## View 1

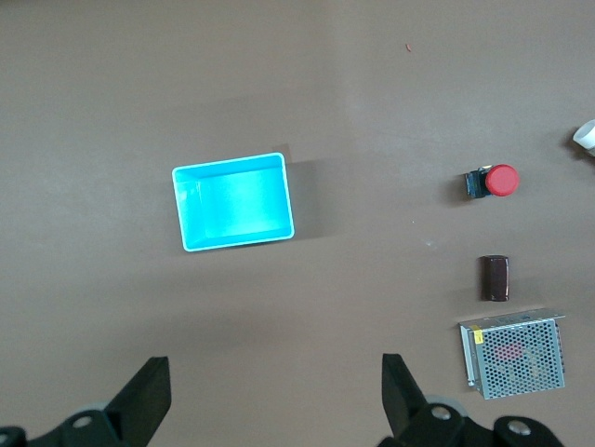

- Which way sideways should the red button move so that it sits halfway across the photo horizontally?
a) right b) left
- b)
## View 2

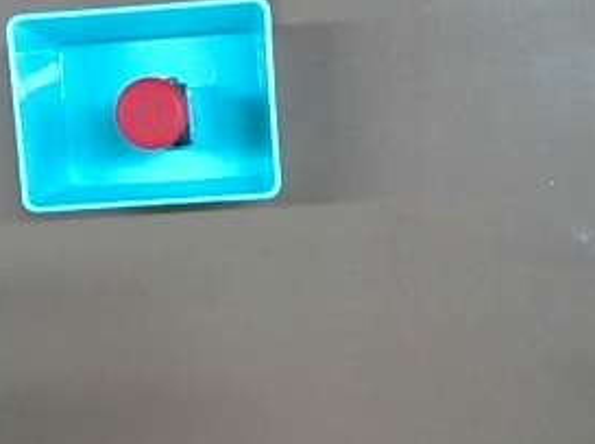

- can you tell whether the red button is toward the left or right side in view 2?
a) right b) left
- b)
